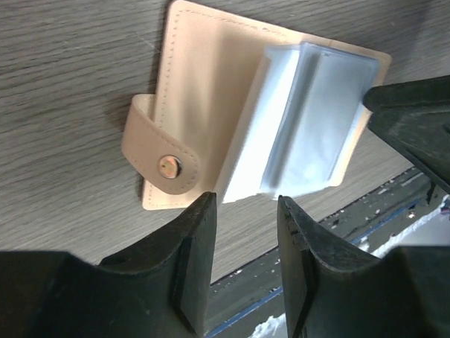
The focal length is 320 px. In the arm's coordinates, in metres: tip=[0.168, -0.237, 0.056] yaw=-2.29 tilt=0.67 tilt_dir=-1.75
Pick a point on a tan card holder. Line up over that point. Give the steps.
Tan card holder: pixel (181, 122)
Where the gripper would land: (206, 163)
Error right in the picture ≈ -0.012 m
Error up in the picture ≈ 0.027 m
Picture right, in the arm's axes = (cos(yaw), sin(yaw)) = (cos(-2.29), sin(-2.29)) = (-0.659, -0.752)
Picture up, in the arm's axes = (-sin(yaw), cos(yaw)) = (0.752, -0.659)
Move = error right × picture right + error up × picture up = -0.012 × (-0.659, -0.752) + 0.027 × (0.752, -0.659) = (0.028, -0.009) m
Goal = tip + move = (0.168, -0.237) + (0.028, -0.009) = (0.196, -0.246) m
Distance to move = √(0.028² + (-0.009)²) = 0.029 m
Lined up before the move (within 0.02 m)? 0.029 ≥ 0.02, so no
